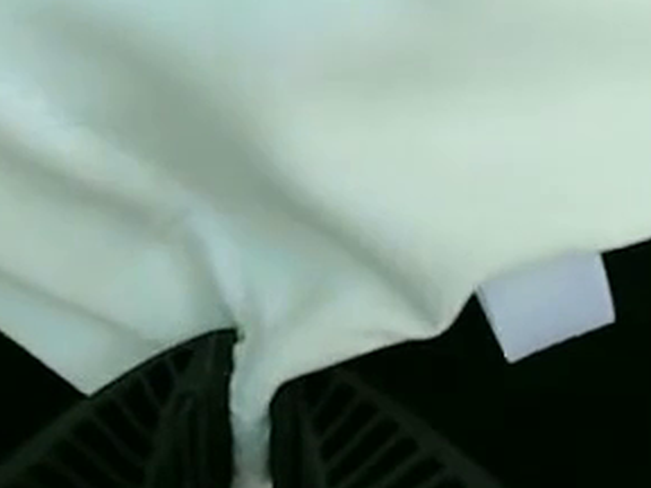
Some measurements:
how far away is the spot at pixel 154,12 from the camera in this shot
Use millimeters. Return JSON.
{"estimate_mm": 135}

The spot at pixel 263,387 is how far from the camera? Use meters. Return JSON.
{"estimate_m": 0.147}

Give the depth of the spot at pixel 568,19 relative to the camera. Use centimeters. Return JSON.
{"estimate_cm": 13.6}

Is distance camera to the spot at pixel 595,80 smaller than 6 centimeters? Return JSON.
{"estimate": false}

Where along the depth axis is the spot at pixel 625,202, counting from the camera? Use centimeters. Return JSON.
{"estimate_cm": 14.6}

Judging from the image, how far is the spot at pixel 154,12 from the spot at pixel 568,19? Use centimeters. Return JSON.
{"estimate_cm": 5.5}

